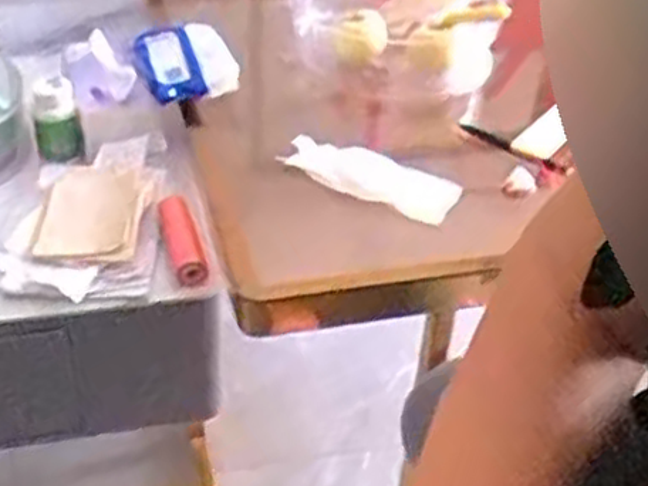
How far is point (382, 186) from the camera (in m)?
0.856
